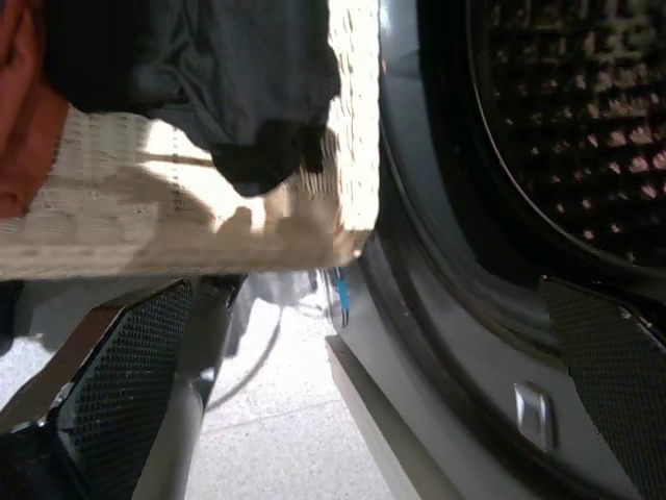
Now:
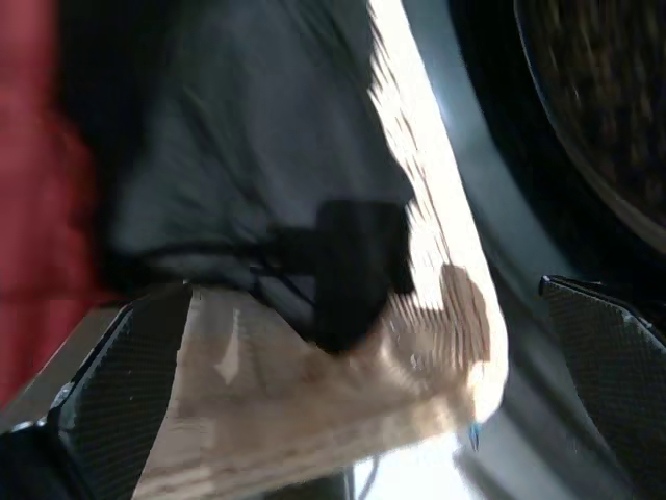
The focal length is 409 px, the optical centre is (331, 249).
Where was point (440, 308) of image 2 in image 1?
[336, 185]
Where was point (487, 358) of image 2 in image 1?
[358, 226]
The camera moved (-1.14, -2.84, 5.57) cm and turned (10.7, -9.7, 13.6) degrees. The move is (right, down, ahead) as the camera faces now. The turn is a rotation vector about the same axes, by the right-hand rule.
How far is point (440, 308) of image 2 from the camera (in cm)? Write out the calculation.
In image 1: (336, 185)
Lens distortion: small
With the camera's turn undone = (336, 185) rotated by (-10.7, 9.7, -13.6) degrees = (399, 253)
Shift in y = 253 - 308 = -55 px
Pixels from centre = 253 - 249 = 4 px
Depth = (focal length * move down - pixels from centre * move ahead) / shift = (409 * (-2.84) - 4 * 5.57) / (-55) = (-1161.56 - 22.28) / (-55) = -1183.84 / (-55) = 21.5 cm
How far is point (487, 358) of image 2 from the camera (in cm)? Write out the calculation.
In image 1: (358, 226)
Lens distortion: small
With the camera's turn undone = (358, 226) rotated by (-10.7, 9.7, -13.6) degrees = (432, 288)
Shift in y = 288 - 358 = -70 px
Pixels from centre = 288 - 249 = 39 px
Depth = (focal length * move down - pixels from centre * move ahead) / shift = (409 * (-2.84) - 39 * 5.57) / (-70) = (-1161.56 - 217.23) / (-70) = -1378.79 / (-70) = 19.7 cm
